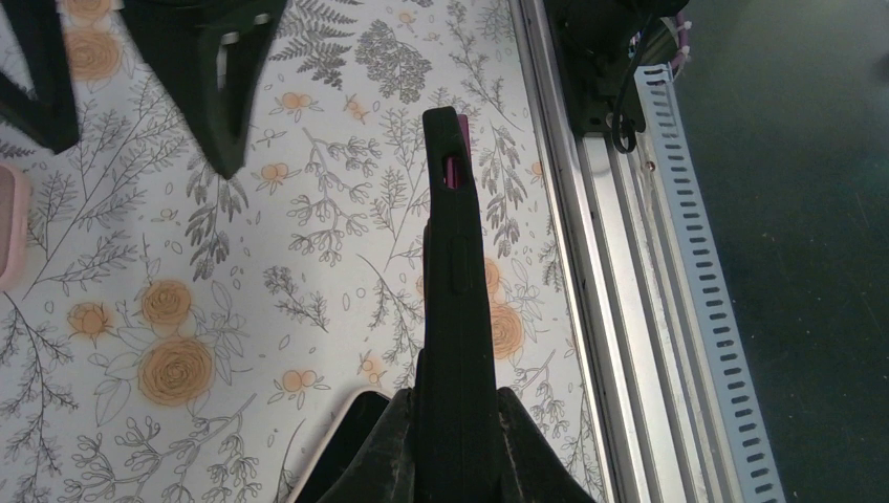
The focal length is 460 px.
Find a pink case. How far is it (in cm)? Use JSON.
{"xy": [14, 180], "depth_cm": 25.9}
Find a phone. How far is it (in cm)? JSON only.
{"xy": [356, 419], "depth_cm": 27.1}
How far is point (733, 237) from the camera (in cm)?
40.1
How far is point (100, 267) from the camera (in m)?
0.264
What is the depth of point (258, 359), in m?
0.276
